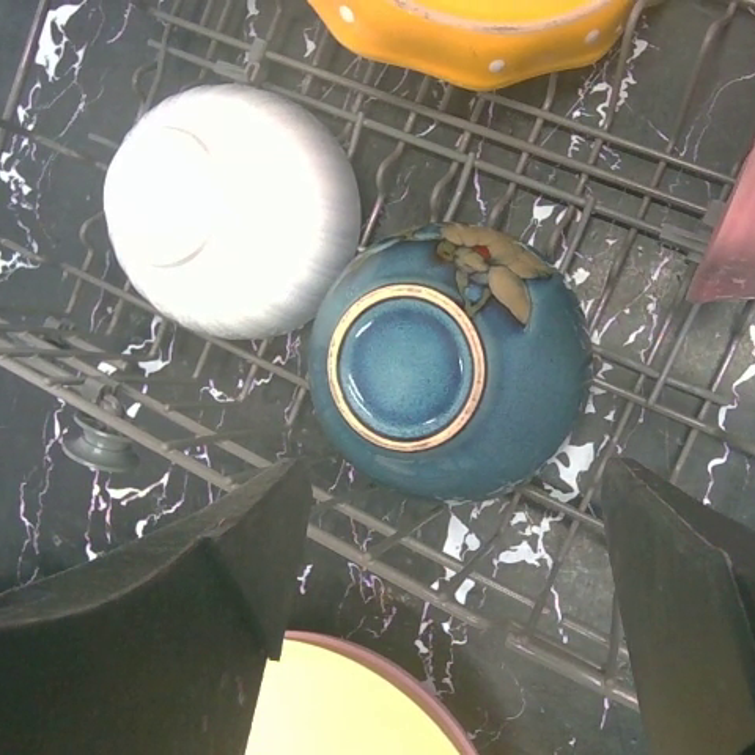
If I pad the canvas so the white bowl at pixel column 233, row 197 ends up centred, which side needs the extra padding, right or left?
=> Left.
If someone blew on the white bowl at pixel column 233, row 197 from the side facing away from the middle of the photo, which way would it drift in the image, left or right?
=> Right.
